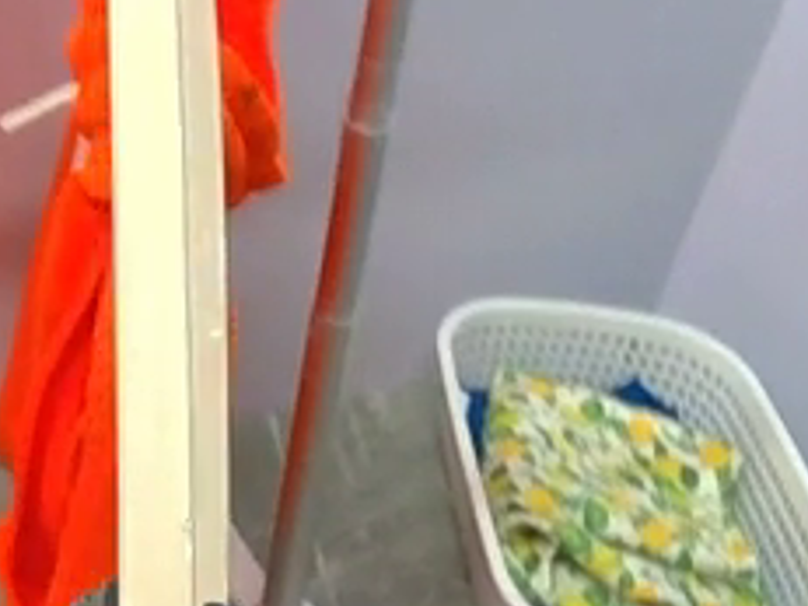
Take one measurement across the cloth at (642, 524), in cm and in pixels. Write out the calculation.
Real size ≈ 17.9 cm
Endpoints: (487, 493), (755, 547)
Apparent size = √((755 - 487)² + (547 - 493)²) = 273 px
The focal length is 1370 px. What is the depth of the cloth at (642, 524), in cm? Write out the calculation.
Depth = focal length · real size / apparent size = 1370 · 17.9 / 273 = 89.8 cm
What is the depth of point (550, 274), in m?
1.077
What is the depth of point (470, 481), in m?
0.853
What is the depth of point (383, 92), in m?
0.581
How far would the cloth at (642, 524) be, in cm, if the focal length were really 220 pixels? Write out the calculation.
Depth = focal length · real size / apparent size = 220 · 17.9 / 273 = 14.4 cm
